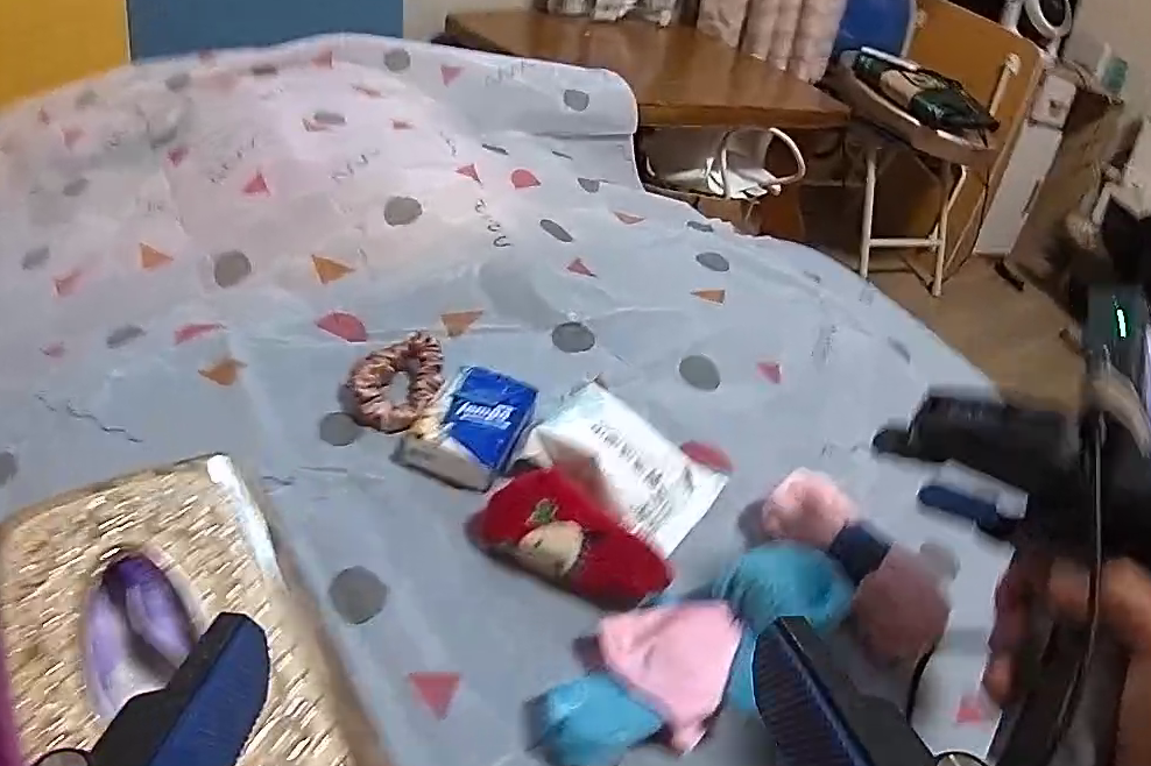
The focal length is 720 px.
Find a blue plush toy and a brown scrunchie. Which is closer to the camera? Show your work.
Blue plush toy: pixel (588, 721), depth ≈ 28.5 cm
Brown scrunchie: pixel (421, 359), depth ≈ 45.7 cm
Comparison: 28.5 < 45.7
Closer to the camera: blue plush toy
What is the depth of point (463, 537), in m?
0.383
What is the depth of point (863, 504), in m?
0.431
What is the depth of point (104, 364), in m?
0.442
